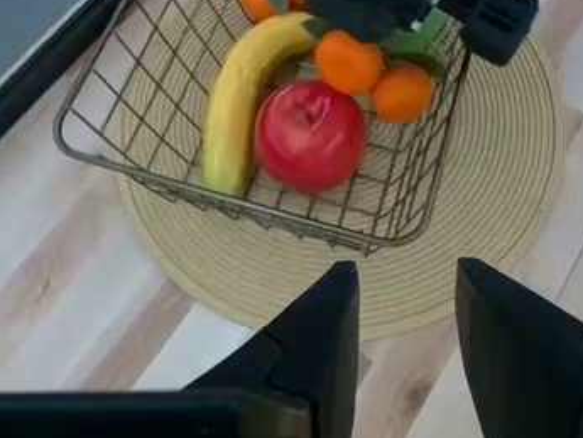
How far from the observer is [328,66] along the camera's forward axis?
0.376 m

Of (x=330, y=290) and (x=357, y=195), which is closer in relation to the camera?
(x=330, y=290)

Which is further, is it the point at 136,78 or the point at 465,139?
the point at 136,78

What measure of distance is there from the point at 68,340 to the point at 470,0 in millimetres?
360

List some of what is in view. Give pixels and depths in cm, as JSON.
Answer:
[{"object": "curved yellow banana", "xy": [235, 100], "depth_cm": 41.8}, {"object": "smooth red apple", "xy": [311, 136], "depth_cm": 37.0}]

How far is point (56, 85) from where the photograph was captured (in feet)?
1.637

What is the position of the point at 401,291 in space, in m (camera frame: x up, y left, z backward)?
(-0.053, -0.081, -0.397)

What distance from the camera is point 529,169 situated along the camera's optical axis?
1.361ft

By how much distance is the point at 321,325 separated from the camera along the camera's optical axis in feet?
0.253

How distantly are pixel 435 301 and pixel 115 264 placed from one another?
24.2 centimetres

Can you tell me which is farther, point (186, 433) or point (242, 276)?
point (242, 276)

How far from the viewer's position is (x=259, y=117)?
38.6cm

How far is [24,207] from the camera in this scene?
1.519 ft

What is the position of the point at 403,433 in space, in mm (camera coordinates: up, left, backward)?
(-144, -76, -369)

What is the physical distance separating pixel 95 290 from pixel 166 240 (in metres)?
0.062

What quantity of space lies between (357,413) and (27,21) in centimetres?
169.3

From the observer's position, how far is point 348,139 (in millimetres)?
376

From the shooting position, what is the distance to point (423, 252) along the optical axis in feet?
1.326
